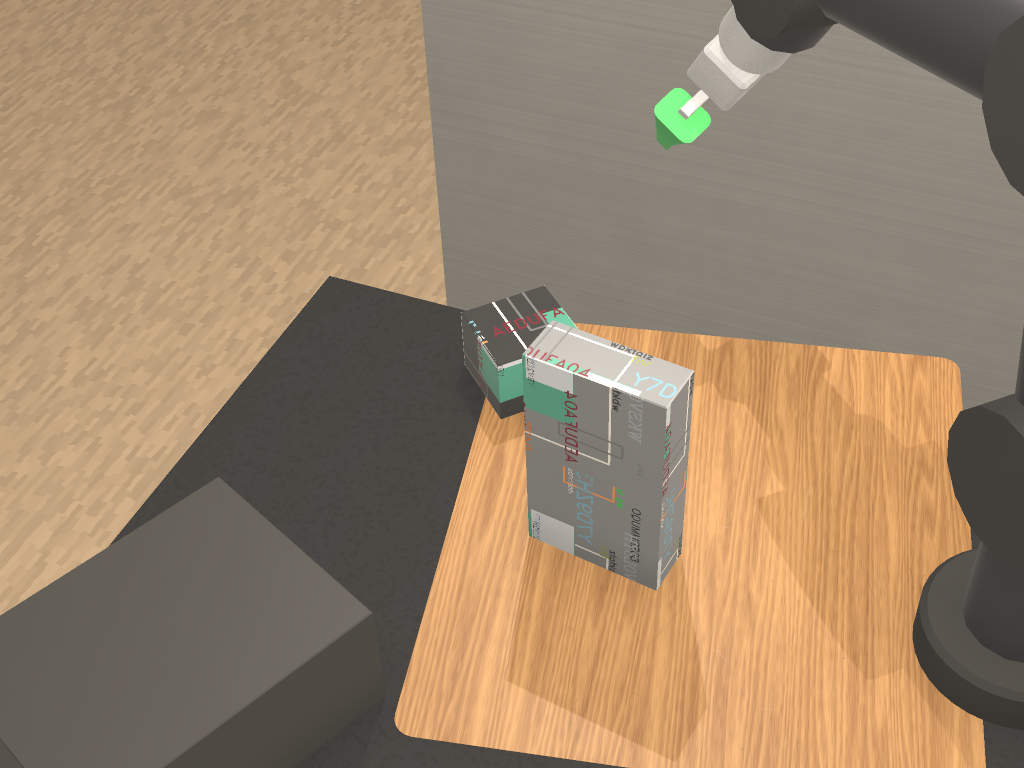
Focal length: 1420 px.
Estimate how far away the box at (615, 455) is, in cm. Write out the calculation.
True size: about 10.3 cm
Edge pixels: (526, 449), (687, 461)
Size in pixels = sqrt((687 - 526)^2 + (461 - 449)^2) = 161 px
Depth = focal length * true size / size in pixels = 1420 * 10.3 / 161 = 90.8 cm
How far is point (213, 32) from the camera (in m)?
3.272
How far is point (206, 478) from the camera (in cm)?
101.2
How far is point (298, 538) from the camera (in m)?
0.967
